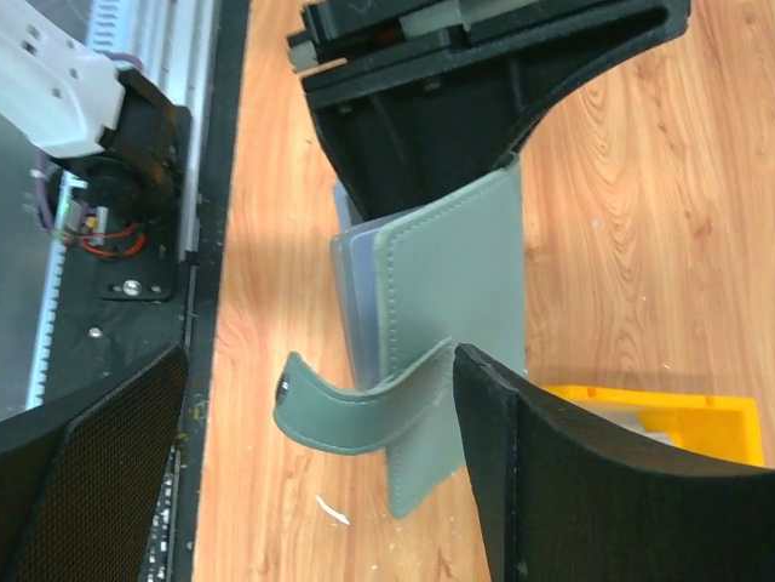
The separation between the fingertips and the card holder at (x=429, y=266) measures 4.0cm.
